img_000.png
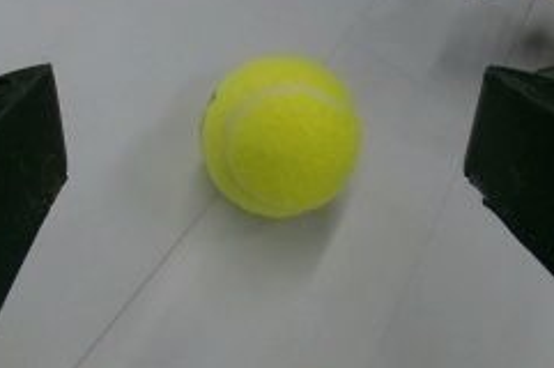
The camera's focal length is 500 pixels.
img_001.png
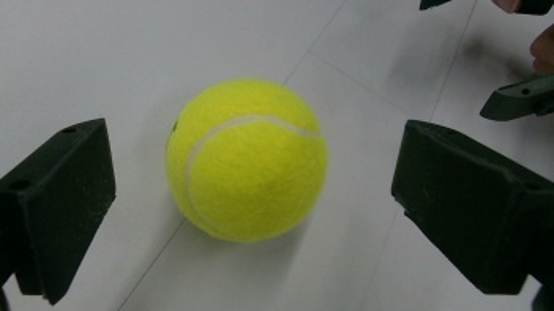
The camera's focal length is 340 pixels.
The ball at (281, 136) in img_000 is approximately 6.2 centimeters in width.
